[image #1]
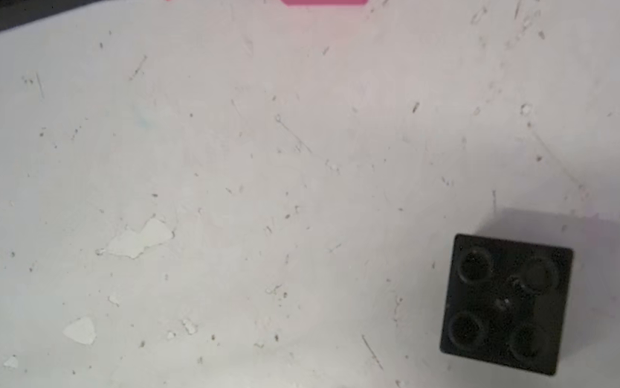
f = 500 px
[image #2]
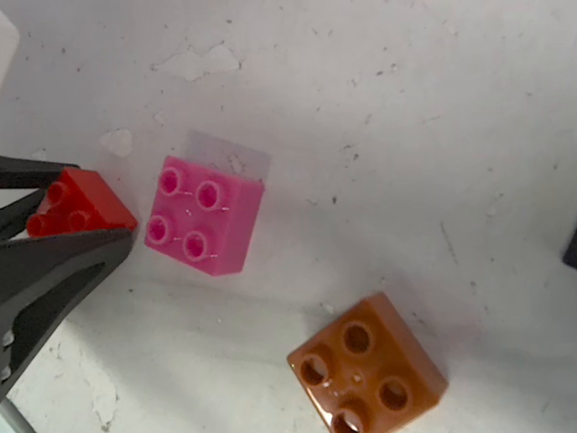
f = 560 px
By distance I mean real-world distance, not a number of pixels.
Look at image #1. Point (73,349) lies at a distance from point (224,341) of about 78 mm.
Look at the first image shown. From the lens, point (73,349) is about 225 mm away.
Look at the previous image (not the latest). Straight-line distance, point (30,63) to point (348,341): 188 mm.
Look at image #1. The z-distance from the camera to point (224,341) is 189 mm.
